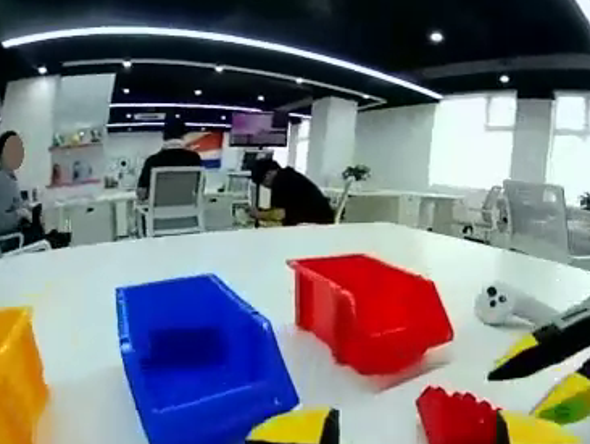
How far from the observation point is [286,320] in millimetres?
426

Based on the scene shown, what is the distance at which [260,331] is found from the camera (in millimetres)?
242

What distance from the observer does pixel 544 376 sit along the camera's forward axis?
0.811 feet

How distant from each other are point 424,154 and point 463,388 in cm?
531.4

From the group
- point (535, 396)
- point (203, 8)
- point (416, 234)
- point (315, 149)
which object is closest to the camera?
point (535, 396)

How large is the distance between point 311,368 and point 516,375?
191 mm

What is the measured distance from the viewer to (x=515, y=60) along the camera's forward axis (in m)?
3.186

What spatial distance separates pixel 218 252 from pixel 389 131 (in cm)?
544.9

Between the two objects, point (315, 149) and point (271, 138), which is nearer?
point (271, 138)

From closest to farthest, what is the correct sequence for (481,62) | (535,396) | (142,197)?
(535,396) → (142,197) → (481,62)

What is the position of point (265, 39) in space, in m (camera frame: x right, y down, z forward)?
(-0.514, -2.184, 3.736)

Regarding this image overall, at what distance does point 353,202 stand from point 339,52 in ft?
6.675

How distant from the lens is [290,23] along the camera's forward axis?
3452 mm

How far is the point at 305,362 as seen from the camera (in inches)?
12.69

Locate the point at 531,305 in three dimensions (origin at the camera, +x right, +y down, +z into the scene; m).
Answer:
(0.310, 0.110, 0.363)

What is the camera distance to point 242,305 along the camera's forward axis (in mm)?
273

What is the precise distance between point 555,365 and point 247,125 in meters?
3.312

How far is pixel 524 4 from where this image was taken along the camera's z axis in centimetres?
208.3

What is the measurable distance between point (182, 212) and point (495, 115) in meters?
4.285

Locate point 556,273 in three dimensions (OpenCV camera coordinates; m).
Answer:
(0.602, 0.113, 0.614)

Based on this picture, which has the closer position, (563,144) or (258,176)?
(258,176)

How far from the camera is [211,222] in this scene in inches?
119.96

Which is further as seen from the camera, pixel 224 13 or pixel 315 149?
pixel 315 149
